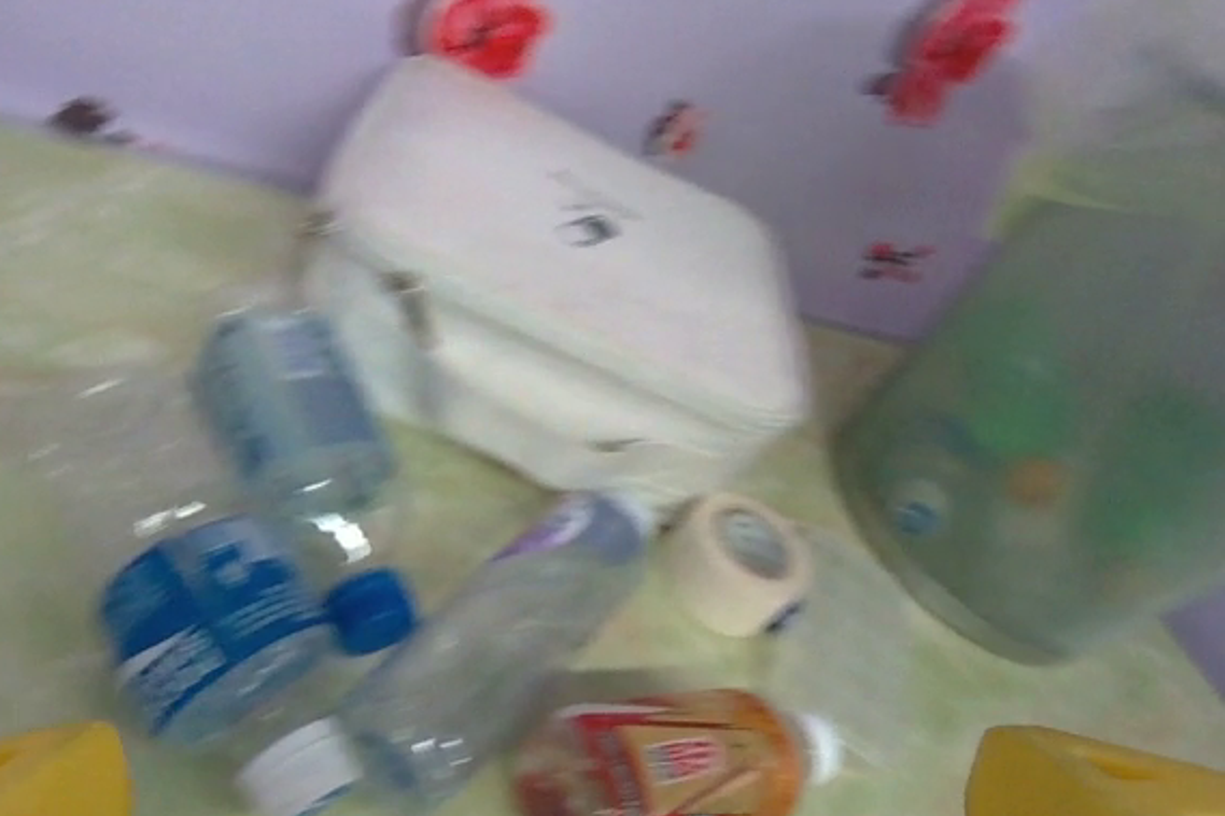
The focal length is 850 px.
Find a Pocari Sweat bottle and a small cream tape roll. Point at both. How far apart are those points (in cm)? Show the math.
Pocari Sweat bottle: at (453, 698), depth: about 27.6 cm
Small cream tape roll: at (739, 565), depth: about 40.9 cm
Gap across the image: about 12.8 cm
Depth gap = 40.9 - 27.6 = 13.3 cm
Distance = sqrt(gap across the image^2 + depth gap^2) = sqrt(12.8^2 + 13.3^2) = 18.5 cm
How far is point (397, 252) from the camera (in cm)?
35.3
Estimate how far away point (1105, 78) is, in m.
0.377
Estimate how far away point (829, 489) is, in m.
0.551
